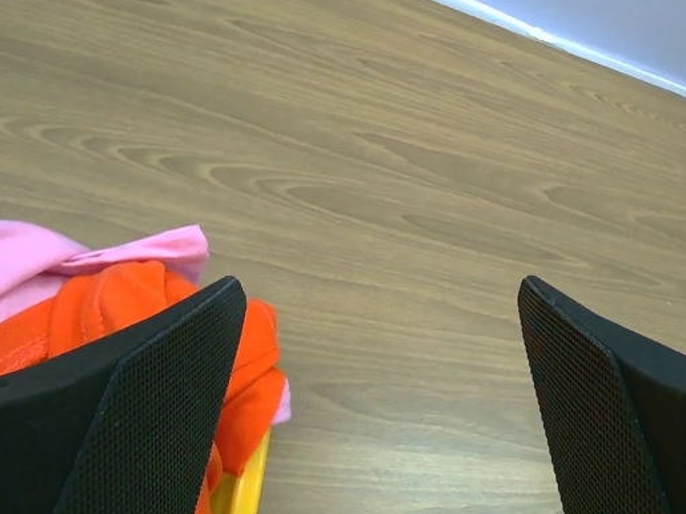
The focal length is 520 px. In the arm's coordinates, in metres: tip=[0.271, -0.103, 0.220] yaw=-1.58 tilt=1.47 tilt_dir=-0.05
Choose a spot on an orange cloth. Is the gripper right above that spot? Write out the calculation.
Orange cloth: at (101, 304)
Where the gripper would land: (286, 408)
Offset right in the picture ≈ -0.090 m
Offset up in the picture ≈ 0.030 m
Picture right, in the arm's axes = (cos(yaw), sin(yaw)) = (cos(-1.58), sin(-1.58)) = (-0.009, -1.000)
Picture up, in the arm's axes = (-sin(yaw), cos(yaw)) = (1.000, -0.009)
Move = offset right · picture right + offset up · picture up = -0.090 · (-0.009, -1.000) + 0.030 · (1.000, -0.009) = (0.031, 0.090) m
New position = tip + move = (0.271, -0.103) + (0.031, 0.090) = (0.302, -0.013) m
Distance to move = √(0.031² + 0.090²) = 0.095 m
Lined up (within 0.02 m)? 0.095 ≥ 0.02, so no
